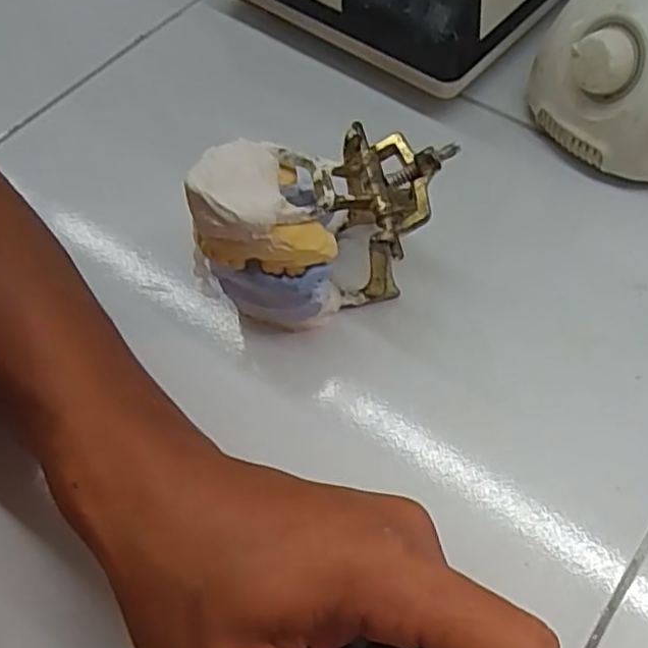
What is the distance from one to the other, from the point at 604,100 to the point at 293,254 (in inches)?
6.99

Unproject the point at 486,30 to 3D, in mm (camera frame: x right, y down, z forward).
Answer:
(87, -155, 358)

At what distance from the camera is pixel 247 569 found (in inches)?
7.55

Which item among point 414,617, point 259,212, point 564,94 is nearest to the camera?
point 414,617

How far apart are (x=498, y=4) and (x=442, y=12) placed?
3.6 cm

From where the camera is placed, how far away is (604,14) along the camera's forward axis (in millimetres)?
319

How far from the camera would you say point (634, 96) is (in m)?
0.313

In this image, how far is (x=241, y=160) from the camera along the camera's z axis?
0.285 meters

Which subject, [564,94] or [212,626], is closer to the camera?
[212,626]

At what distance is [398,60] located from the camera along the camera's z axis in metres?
0.368

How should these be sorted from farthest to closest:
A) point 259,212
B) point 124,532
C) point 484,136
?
point 484,136 > point 259,212 > point 124,532

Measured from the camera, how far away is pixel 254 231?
0.271 metres

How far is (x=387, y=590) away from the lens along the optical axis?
18.1 centimetres

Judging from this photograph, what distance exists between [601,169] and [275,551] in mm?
264

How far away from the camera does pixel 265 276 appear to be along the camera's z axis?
0.295 meters

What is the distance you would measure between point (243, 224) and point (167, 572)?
0.427 feet

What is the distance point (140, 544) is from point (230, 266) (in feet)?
0.420

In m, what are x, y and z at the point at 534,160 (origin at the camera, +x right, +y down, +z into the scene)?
(0.116, -0.090, 0.364)

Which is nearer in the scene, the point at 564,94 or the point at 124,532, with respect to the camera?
the point at 124,532

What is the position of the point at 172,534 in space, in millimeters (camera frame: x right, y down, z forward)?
(-43, 61, 202)

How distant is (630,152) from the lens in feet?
1.071

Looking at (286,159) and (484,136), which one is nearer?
(286,159)

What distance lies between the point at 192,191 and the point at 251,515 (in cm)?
13.0
